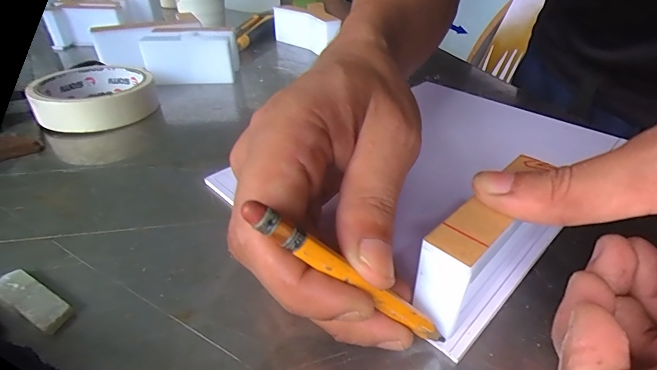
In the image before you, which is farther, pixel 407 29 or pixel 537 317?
pixel 407 29

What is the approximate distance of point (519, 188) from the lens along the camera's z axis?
13.1 centimetres

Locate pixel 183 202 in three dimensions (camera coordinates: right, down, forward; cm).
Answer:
(-8.5, 1.0, 21.4)

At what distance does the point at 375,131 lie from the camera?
5.27 inches

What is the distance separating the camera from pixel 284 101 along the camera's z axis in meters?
0.125

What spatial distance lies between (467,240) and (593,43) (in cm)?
32.6

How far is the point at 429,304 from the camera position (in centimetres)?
13.6

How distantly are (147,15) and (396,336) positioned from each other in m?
0.636

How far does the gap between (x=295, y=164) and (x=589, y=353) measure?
0.100 metres

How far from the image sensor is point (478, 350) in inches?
5.44

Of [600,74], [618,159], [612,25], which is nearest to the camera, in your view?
[618,159]

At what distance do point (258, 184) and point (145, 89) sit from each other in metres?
0.238

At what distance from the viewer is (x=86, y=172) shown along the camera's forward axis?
0.234 meters

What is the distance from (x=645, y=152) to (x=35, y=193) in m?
0.292

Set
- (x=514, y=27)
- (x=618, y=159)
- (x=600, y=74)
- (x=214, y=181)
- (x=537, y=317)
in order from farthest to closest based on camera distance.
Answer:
1. (x=514, y=27)
2. (x=600, y=74)
3. (x=214, y=181)
4. (x=537, y=317)
5. (x=618, y=159)

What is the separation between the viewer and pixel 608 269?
0.138 meters

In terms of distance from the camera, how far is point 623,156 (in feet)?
0.374

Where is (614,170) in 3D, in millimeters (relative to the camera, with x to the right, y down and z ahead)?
(89, -5, 114)

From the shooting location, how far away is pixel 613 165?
115 mm

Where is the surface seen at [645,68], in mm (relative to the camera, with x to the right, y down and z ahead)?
(283, -104, 327)

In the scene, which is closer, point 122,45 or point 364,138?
point 364,138

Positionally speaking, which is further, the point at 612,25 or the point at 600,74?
the point at 600,74
